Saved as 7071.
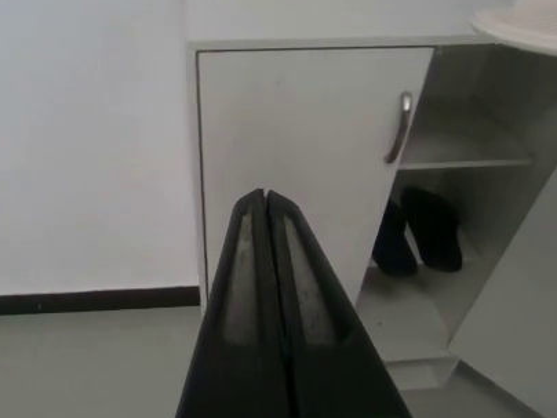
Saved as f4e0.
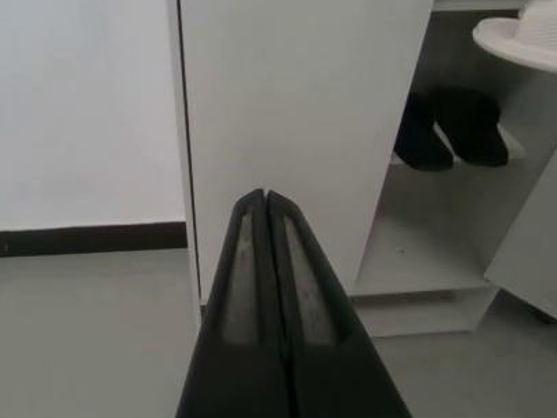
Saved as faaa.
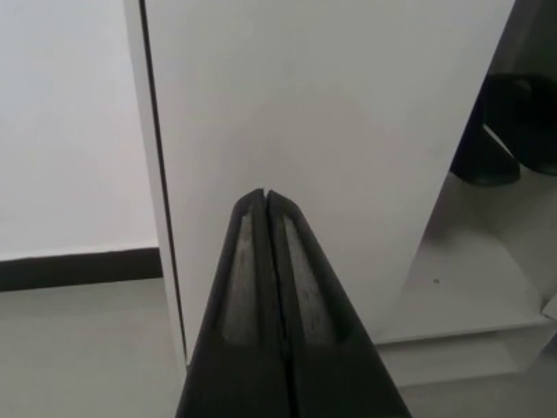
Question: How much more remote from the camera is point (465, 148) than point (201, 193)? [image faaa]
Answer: 14.9 cm

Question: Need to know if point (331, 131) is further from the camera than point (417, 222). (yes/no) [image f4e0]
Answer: no

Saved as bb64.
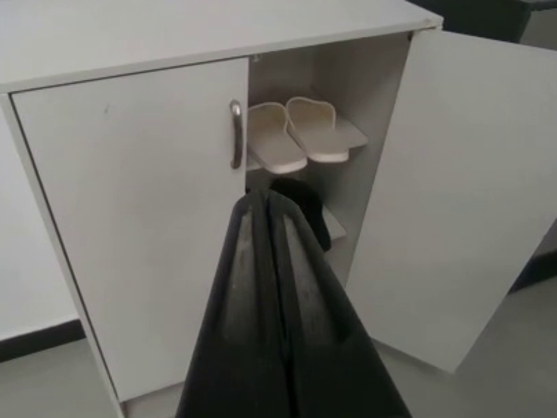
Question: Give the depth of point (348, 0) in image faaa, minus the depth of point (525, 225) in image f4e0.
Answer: -38.9 cm

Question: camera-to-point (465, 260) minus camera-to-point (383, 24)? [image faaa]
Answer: 36.7 cm

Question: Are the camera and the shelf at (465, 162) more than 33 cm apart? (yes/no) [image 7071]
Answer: yes

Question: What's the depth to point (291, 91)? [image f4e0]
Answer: 46.1 cm

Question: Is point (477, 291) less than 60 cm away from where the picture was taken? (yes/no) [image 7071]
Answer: no

